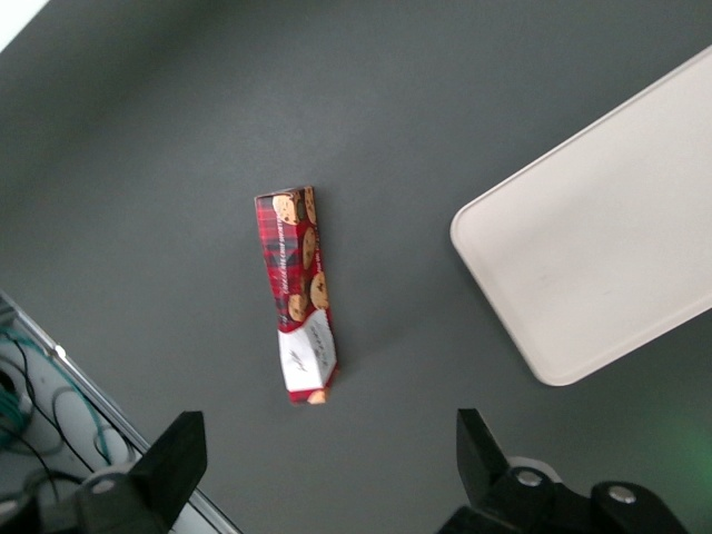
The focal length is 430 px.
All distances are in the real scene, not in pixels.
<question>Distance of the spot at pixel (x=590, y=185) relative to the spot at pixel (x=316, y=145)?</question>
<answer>About 31.6 cm</answer>
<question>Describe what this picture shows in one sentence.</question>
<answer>A red cookie package lies on a plain grey surface near a white, round-cornered tray or lid, with black gripper fingers at the bottom edge and some cables in the lower left corner.</answer>
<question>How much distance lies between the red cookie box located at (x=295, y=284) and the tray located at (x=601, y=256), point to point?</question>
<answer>About 35.8 cm</answer>
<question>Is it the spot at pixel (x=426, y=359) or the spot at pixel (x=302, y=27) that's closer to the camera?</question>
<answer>The spot at pixel (x=302, y=27)</answer>
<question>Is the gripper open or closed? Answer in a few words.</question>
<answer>It is open.</answer>
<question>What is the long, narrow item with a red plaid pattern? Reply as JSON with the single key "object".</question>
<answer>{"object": "cookie package"}</answer>
